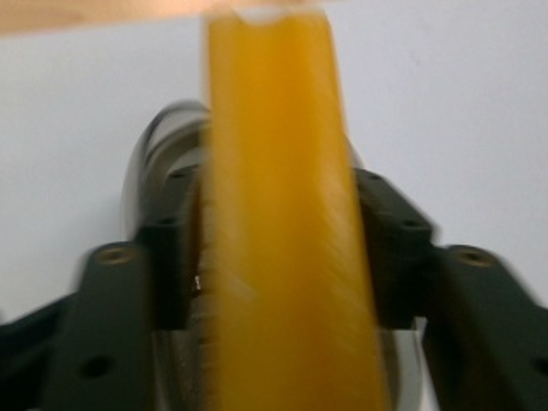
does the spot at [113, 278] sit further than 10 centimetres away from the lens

no

